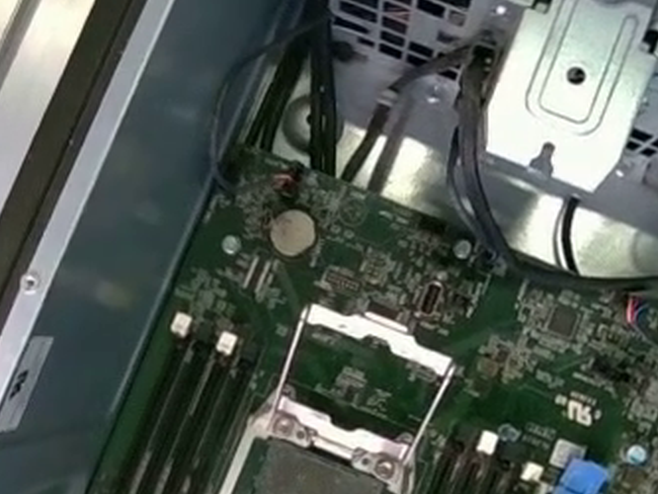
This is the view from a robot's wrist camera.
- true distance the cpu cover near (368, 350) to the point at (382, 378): 1.3 cm.
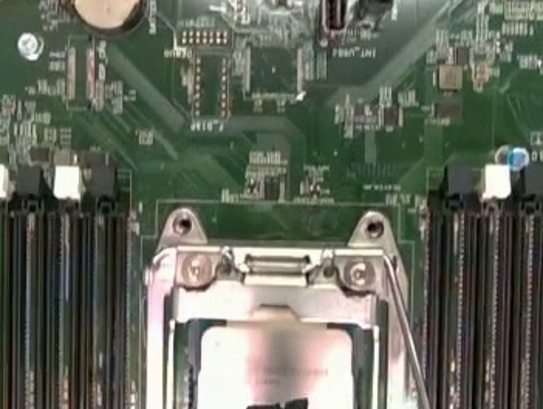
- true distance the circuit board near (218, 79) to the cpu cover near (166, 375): 8.8 cm.
